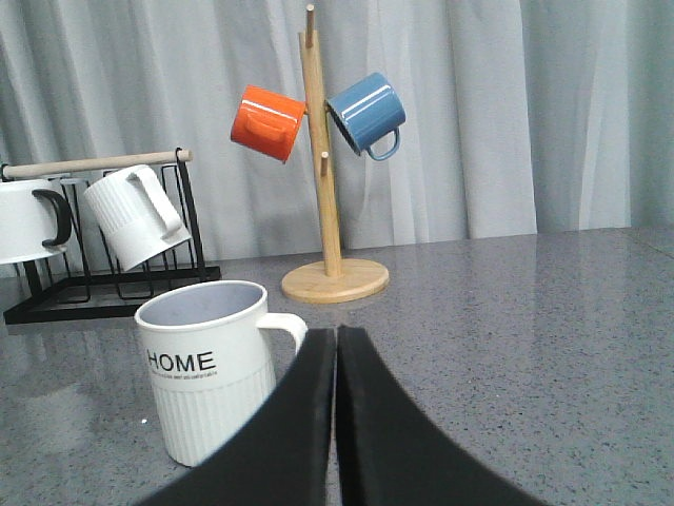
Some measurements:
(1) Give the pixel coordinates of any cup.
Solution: 209,370
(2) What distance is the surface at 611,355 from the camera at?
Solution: It's roughly 41.7 cm from the lens.
